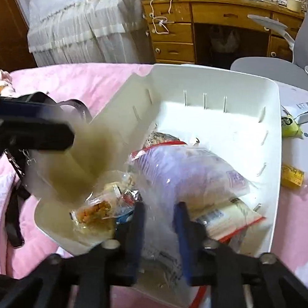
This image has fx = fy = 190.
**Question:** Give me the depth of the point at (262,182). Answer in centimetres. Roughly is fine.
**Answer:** about 21 centimetres

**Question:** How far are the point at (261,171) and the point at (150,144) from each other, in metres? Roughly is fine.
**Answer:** about 0.16 metres

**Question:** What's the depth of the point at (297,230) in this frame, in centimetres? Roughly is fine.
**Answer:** about 19 centimetres

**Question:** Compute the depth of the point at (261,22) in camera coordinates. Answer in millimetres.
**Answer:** about 654 millimetres

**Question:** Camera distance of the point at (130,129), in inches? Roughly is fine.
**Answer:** about 13 inches

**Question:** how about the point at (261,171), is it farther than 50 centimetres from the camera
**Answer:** no

